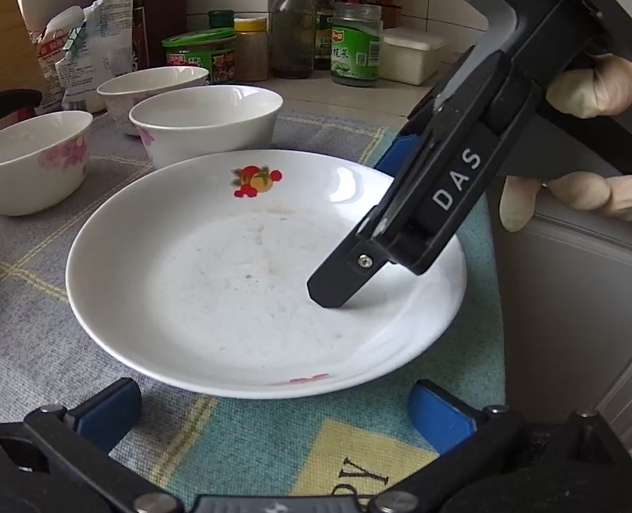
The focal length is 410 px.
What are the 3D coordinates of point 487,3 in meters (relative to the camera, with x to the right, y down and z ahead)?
(0.074, -0.107, 0.138)

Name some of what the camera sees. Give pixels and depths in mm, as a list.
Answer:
- cabinet (611, 313): 612 mm
- large white round plate (225, 279): 197 mm

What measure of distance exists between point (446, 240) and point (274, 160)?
160mm

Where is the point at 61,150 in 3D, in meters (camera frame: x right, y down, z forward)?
(-0.164, -0.073, 0.226)

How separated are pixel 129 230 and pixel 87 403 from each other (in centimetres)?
11.7

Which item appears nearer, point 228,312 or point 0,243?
point 228,312

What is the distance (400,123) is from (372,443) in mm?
373

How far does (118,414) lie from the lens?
11.0 centimetres

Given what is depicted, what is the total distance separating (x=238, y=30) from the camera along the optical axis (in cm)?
52.5

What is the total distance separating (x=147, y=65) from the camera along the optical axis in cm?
50.6

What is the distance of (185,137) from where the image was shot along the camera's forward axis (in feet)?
0.767

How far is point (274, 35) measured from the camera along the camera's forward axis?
552 millimetres

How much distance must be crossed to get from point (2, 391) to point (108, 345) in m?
0.072

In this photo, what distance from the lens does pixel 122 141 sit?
0.355 meters

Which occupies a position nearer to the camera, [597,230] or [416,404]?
[416,404]

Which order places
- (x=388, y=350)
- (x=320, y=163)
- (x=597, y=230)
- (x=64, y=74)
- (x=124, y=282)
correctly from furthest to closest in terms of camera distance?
(x=597, y=230) → (x=64, y=74) → (x=320, y=163) → (x=124, y=282) → (x=388, y=350)

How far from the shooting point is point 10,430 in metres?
0.074

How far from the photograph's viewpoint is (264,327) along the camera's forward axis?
6.83 inches
